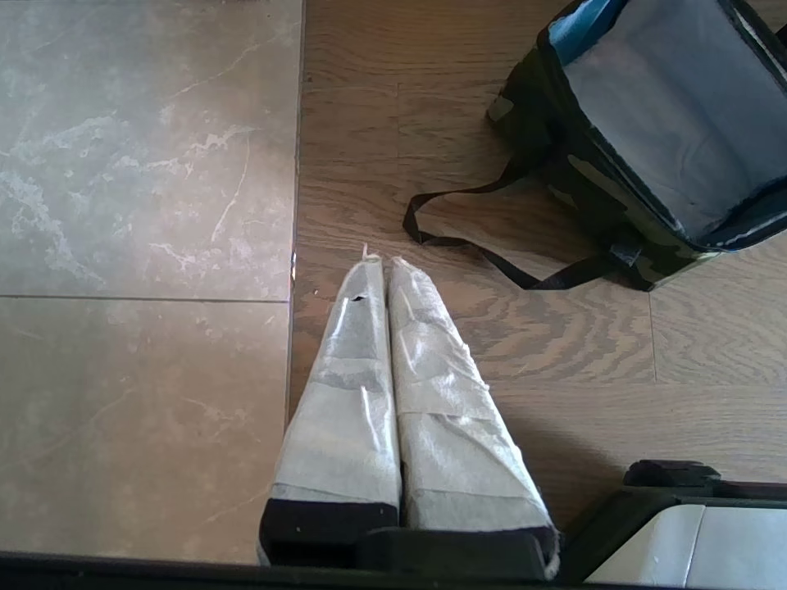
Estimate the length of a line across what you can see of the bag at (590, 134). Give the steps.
Real size ≈ 26.7 cm
Endpoints: (528, 55), (694, 265)
Size in pixels = √((694 − 528)² + (265 − 55)²) = 268 px
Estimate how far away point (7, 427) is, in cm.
65.0
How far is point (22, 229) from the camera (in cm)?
69.5
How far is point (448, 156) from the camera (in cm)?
69.3
